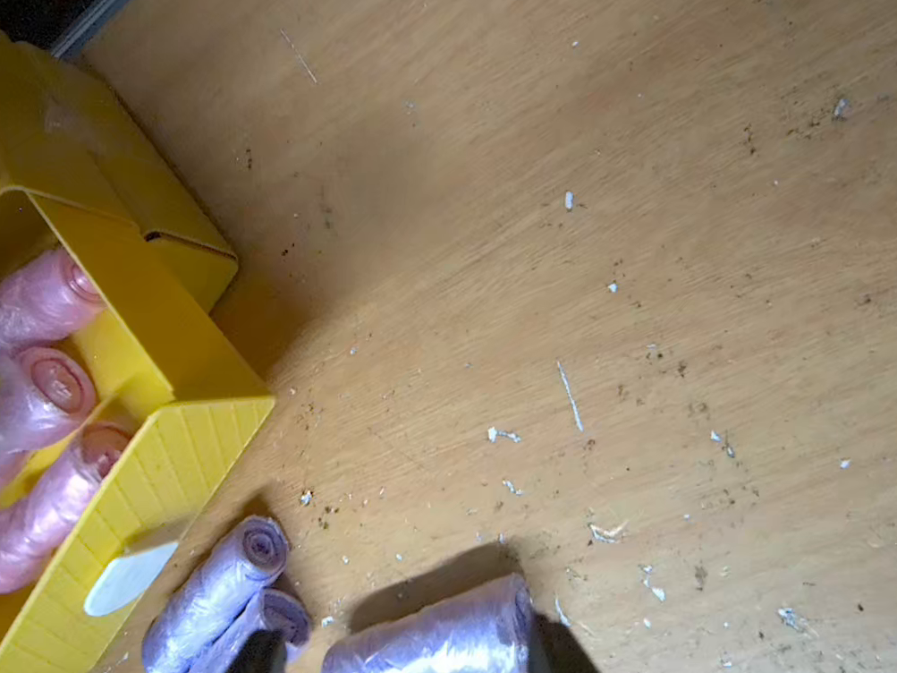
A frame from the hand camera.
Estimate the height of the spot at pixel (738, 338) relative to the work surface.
about 0.00 meters
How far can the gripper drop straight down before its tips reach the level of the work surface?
about 0.20 meters
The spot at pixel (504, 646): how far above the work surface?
about 0.03 meters
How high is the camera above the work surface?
about 0.29 meters
